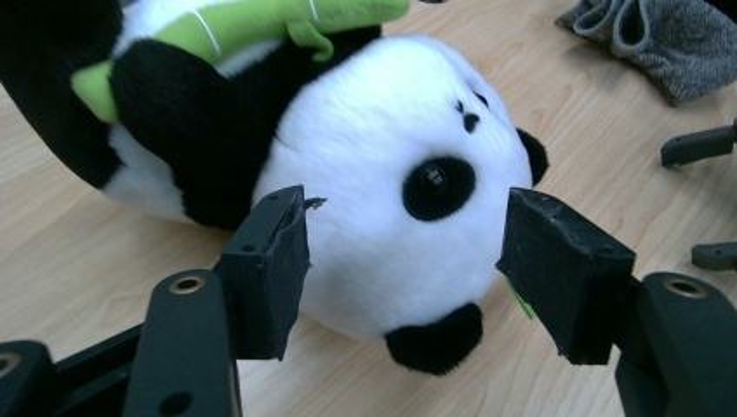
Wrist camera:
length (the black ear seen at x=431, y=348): 3.5 centimeters
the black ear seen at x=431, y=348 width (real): 1.8 centimeters
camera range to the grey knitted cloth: 31.7 centimeters
